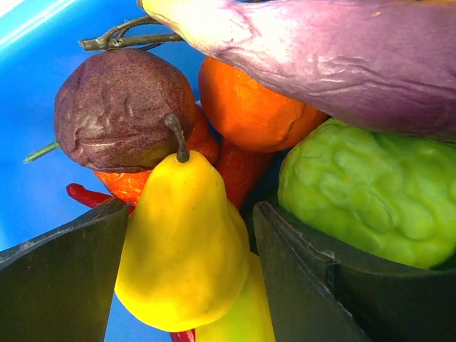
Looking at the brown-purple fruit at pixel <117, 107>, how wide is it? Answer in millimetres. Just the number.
55

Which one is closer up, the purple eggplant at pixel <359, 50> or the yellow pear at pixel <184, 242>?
purple eggplant

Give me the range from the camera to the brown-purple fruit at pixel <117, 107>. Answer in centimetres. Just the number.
11.2

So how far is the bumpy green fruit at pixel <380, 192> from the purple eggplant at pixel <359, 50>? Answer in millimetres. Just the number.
48

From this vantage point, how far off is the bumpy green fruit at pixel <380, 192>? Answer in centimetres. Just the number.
10.2

